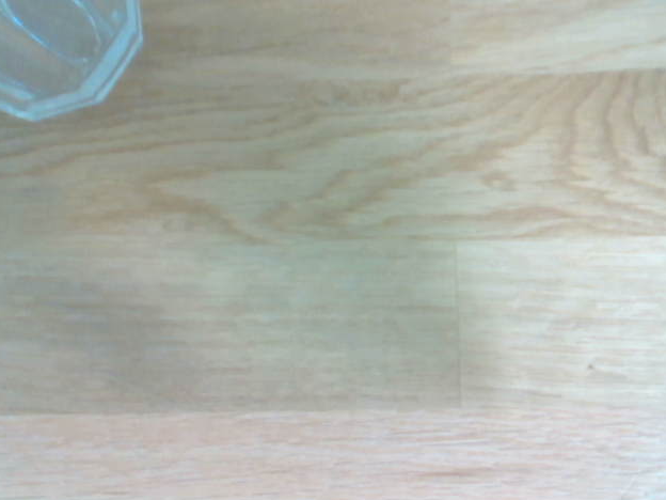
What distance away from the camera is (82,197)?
203 millimetres

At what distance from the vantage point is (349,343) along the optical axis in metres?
0.197

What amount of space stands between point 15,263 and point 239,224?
0.232 feet

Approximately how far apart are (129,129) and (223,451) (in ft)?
0.339

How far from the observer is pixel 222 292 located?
20.0 cm

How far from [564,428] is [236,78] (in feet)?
0.476

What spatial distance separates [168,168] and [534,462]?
0.465 feet

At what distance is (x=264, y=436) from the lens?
0.197m

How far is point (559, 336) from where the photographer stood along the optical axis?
0.638ft

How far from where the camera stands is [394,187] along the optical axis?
0.653 feet

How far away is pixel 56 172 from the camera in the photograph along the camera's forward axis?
0.204m

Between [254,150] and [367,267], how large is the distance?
0.167 ft

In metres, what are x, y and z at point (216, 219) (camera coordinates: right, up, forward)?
(-0.036, 0.009, 0.201)

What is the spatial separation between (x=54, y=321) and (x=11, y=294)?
1.6 centimetres

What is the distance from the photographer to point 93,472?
0.199 meters

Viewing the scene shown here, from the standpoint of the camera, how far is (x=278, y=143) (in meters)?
0.201

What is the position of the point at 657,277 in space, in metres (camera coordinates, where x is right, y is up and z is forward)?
(0.096, -0.008, 0.194)

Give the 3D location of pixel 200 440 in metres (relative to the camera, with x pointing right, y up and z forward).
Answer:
(-0.040, -0.058, 0.198)
